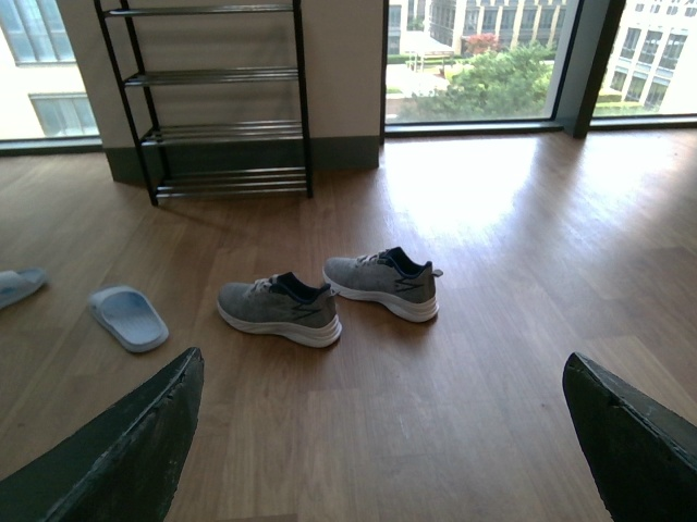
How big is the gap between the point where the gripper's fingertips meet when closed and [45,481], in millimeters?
65

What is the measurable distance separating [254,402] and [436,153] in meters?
1.27

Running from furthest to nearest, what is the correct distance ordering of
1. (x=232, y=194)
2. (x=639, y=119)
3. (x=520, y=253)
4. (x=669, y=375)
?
(x=639, y=119) > (x=232, y=194) > (x=520, y=253) > (x=669, y=375)

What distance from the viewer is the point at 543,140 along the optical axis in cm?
180.4

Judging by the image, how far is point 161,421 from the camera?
78mm

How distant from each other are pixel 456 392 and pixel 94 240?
976 mm

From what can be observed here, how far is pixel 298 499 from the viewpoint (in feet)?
1.84

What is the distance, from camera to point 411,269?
0.84 meters

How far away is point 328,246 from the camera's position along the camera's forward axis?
1092mm

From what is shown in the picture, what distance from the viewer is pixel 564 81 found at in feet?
5.90

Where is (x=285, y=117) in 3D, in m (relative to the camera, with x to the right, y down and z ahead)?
(-0.201, -0.472, 1.377)

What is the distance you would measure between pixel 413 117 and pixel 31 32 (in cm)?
143.1

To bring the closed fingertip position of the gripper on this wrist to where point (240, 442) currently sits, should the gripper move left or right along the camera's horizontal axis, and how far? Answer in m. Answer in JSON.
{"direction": "left", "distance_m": 0.167}

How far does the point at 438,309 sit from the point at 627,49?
1.60 meters

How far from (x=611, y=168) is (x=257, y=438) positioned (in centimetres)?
152.9

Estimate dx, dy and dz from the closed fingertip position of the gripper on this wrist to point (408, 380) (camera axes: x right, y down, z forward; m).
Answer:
(0.093, 0.169, 0.627)

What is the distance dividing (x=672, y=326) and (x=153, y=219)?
1271mm

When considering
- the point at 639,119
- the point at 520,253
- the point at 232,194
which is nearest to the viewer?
the point at 520,253

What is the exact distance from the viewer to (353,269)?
884mm

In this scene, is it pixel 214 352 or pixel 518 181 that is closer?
pixel 214 352

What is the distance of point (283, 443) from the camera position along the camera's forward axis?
629 millimetres

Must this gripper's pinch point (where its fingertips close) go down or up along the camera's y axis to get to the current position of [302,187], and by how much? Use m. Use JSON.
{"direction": "up", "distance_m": 0.278}

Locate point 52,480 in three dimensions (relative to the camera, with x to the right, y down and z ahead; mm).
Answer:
(-42, 30, 61)

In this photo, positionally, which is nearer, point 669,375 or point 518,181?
point 669,375

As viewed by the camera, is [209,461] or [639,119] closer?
[209,461]

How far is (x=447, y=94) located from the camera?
5.964ft

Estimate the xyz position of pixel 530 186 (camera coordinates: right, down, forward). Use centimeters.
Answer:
(59.2, -26.0, 140.6)
